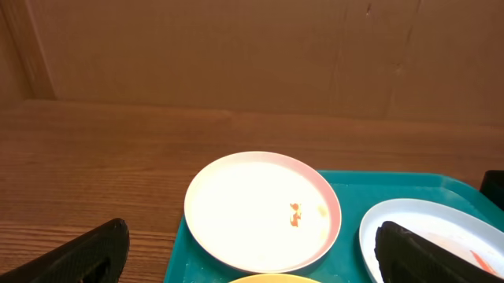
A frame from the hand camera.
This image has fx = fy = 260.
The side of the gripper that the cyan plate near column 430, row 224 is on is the right.
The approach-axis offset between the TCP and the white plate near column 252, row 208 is 0.185 metres.
